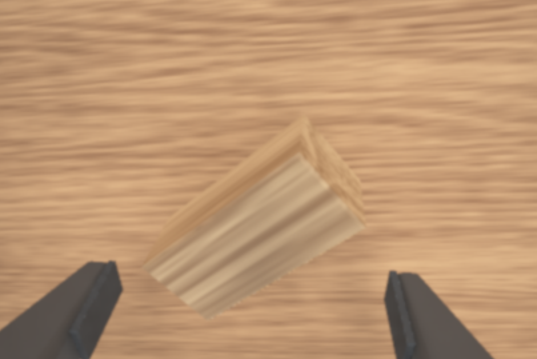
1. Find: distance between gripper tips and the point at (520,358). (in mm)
139 mm
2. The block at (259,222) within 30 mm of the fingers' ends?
Yes
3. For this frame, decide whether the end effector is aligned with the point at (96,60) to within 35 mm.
No
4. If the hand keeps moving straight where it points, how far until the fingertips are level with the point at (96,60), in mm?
50 mm
